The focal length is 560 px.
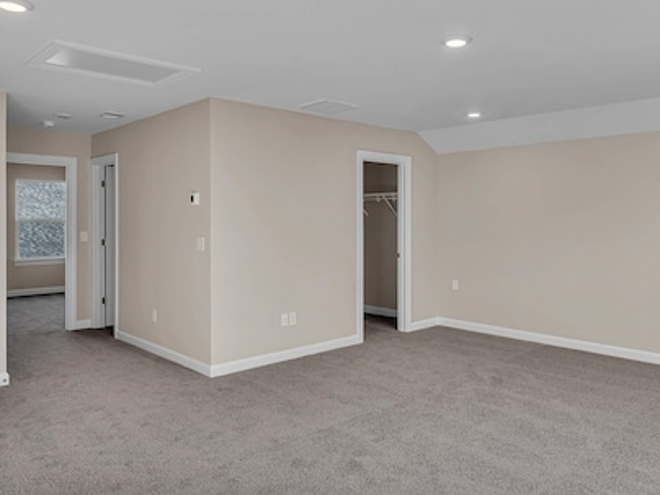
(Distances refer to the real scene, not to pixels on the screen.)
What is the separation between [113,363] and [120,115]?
2.37m

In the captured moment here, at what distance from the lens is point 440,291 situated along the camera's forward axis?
22.8 feet

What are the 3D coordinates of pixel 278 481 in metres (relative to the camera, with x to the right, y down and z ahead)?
(-0.26, 1.20, 3.02)

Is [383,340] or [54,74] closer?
[54,74]

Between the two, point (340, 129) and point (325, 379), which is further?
point (340, 129)

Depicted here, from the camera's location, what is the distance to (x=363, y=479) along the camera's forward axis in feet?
9.84

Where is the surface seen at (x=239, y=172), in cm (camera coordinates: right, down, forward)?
(-79, -67, 506)

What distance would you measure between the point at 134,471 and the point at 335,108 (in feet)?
11.0

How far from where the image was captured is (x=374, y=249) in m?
7.79

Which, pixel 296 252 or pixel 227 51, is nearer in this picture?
pixel 227 51

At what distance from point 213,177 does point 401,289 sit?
275cm

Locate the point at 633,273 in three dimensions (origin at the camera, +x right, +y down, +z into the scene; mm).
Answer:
(2886, 251, 5120)

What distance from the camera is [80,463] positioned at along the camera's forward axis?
334 centimetres

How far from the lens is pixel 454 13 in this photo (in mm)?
2727

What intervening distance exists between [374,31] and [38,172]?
9225 mm

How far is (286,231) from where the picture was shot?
542 cm

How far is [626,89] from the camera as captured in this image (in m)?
4.20

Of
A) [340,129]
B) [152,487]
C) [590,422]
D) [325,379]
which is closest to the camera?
[152,487]

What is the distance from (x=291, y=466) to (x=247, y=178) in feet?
8.87

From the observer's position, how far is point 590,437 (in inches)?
134

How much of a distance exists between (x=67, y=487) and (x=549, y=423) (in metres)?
2.82

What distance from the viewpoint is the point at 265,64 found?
3.76m

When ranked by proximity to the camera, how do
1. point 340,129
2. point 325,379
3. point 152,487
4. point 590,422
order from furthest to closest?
point 340,129 → point 325,379 → point 590,422 → point 152,487
